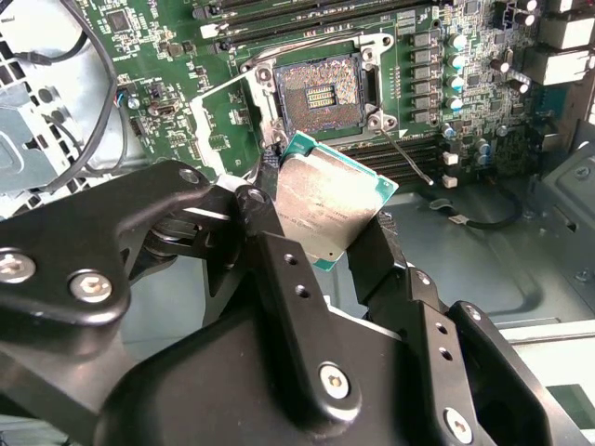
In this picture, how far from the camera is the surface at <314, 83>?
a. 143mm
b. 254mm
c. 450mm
b
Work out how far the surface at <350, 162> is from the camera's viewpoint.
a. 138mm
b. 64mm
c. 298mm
a
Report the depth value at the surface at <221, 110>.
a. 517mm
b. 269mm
b
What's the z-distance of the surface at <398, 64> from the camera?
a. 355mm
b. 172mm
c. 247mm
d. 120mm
c
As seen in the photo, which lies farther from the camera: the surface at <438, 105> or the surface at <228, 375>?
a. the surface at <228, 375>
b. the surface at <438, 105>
b
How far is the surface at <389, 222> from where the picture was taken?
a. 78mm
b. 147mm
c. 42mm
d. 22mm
b
